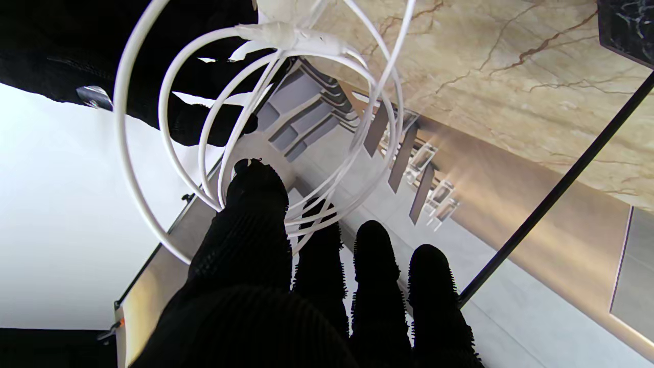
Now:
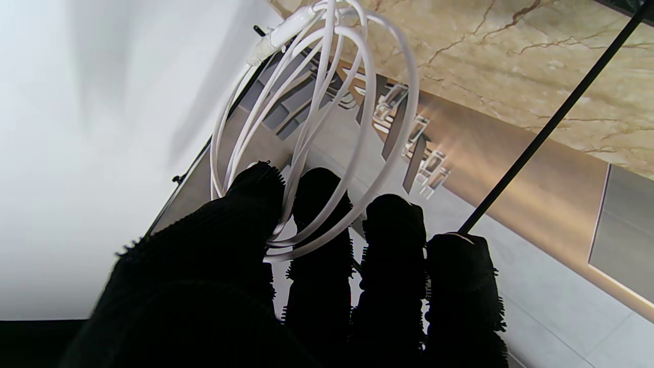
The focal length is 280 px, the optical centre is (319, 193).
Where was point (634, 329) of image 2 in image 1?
out of view
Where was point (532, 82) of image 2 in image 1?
[543, 120]
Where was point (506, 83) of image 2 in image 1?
[515, 119]
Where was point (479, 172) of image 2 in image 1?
[489, 205]
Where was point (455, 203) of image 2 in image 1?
[464, 237]
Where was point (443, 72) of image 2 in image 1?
[450, 103]
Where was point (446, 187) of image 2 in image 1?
[455, 219]
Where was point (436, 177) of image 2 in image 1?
[444, 208]
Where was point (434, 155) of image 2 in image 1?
[442, 185]
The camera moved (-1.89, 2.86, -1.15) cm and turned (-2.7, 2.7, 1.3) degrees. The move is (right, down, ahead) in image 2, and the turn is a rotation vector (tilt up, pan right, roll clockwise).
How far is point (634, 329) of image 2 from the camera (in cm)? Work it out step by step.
In image 1: out of view, so can't triangulate
Depth by eye ≈ 33.6 cm
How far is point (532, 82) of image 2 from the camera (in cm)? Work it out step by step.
In image 1: (543, 120)
Lens distortion: small
Corrected for the turn = (543, 120) rotated by (2.7, -2.7, -1.3) degrees = (523, 104)
Shift in y = 104 - 82 = 22 px
Pixels from centre = 104 - 193 = -89 px
Depth = (focal length · move down - pixels from centre · move ahead) / shift = (280 · 2.86 - (-89) · (-1.15)) / 22 = (800.8 - 102.35) / 22 = 698.45 / 22 = 31.7 cm
